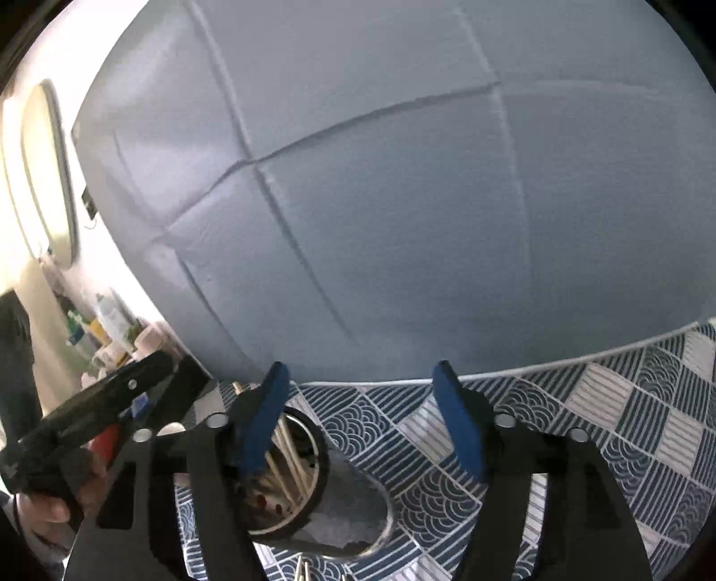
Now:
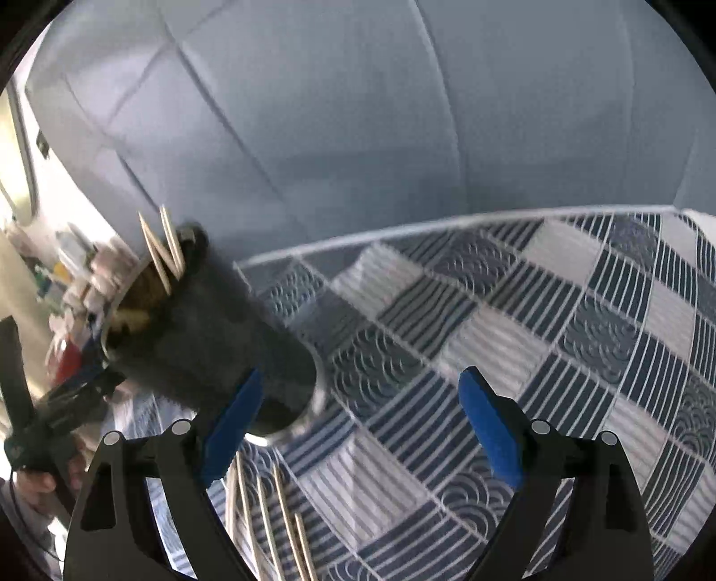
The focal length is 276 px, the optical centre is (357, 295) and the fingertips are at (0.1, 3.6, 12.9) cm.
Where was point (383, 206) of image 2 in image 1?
[448, 352]
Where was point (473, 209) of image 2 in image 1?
[529, 361]
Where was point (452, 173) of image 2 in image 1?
[518, 321]
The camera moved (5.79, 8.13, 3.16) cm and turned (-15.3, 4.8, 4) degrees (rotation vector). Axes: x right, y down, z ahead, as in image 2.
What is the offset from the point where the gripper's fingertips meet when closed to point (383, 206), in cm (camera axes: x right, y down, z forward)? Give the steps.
In image 1: (448, 352)
Lens distortion: too large to triangulate
Estimated depth ≈ 29.0 cm
Right of the camera ≈ 2.9 cm
Down from the camera ≈ -9.8 cm
Offset = (right, down, depth) - fingertips = (2.9, -9.8, 29.0) - (0.1, 3.6, 12.9) = (2.8, -13.4, 16.1) cm
Between the fingers? no
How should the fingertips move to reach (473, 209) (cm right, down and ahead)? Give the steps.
In image 1: (529, 361)
Lens distortion: too large to triangulate
Estimated depth ≈ 27.5 cm
Right of the camera ≈ 12.9 cm
Down from the camera ≈ -9.5 cm
Offset = (right, down, depth) - fingertips = (12.9, -9.5, 27.5) - (0.1, 3.6, 12.9) = (12.8, -13.1, 14.6) cm
Between the fingers? no
